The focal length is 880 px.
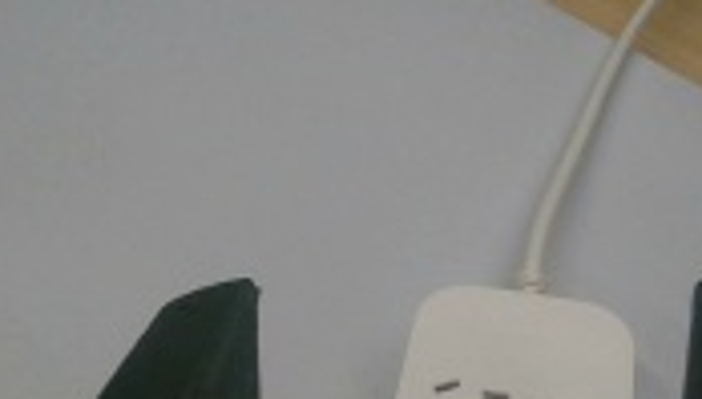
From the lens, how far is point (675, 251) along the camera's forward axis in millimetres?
327

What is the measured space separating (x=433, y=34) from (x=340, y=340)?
187 millimetres

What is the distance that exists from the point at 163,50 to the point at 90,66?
3.4 cm

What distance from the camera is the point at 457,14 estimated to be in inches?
17.38

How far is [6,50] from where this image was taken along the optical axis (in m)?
0.43

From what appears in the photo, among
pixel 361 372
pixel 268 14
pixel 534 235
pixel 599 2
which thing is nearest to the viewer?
pixel 361 372

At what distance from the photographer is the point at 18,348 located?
0.30 m

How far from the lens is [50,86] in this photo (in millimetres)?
409

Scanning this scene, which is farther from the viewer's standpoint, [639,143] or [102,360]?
[639,143]

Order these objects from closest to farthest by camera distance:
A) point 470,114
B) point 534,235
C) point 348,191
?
point 534,235, point 348,191, point 470,114

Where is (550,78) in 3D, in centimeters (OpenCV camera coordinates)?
(9.1, -5.4, 40.3)

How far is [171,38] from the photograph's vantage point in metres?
0.43

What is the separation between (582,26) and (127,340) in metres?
0.26

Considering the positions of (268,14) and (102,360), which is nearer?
(102,360)

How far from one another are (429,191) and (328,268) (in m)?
0.06

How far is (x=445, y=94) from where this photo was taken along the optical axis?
1.304 ft

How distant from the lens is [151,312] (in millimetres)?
313

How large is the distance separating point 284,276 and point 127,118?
0.12 metres

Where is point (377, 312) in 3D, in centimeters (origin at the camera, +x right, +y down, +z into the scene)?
(1.0, 4.1, 31.0)

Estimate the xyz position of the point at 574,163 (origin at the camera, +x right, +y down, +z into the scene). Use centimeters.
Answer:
(9.0, -1.4, 35.2)

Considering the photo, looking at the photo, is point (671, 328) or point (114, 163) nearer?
point (671, 328)

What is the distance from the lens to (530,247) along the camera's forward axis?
309 mm

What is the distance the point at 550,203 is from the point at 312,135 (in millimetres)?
109
